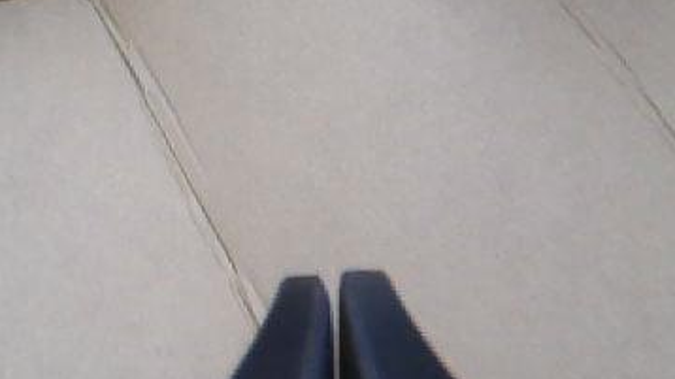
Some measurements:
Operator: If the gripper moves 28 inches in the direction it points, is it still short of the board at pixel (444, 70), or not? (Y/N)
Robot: N
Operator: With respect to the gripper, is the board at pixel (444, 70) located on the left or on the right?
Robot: right
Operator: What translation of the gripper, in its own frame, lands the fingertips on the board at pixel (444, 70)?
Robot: 2.2 inches to the right, then 2.4 inches down, then 11.3 inches forward
